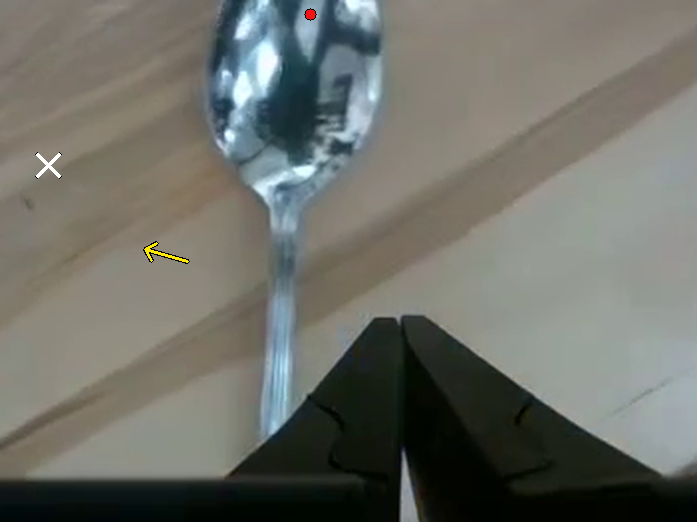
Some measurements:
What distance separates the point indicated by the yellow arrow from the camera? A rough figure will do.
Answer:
16 cm.
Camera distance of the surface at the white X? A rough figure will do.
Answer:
15 cm.
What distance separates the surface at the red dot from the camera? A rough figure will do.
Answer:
13 cm.
